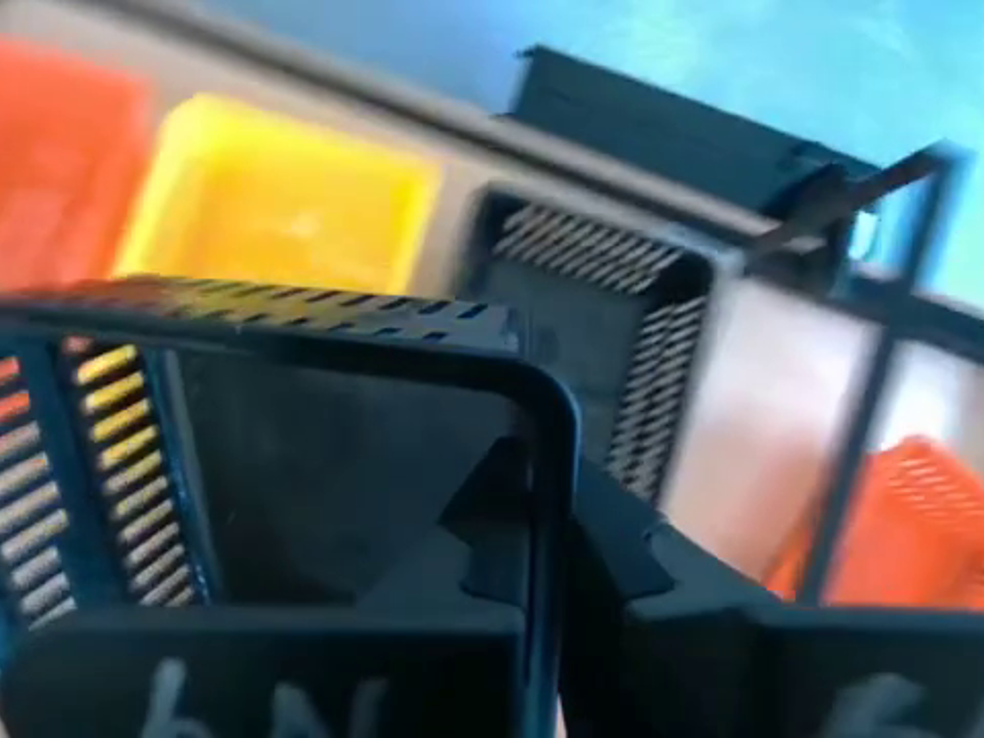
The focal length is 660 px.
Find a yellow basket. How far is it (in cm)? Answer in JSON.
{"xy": [283, 203], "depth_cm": 33.1}
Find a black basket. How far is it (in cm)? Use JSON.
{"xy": [611, 288], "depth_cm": 33.7}
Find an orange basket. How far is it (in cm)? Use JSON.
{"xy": [944, 546], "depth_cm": 36.3}
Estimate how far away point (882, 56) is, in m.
1.315
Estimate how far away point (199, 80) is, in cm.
34.7
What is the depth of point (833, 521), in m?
0.211
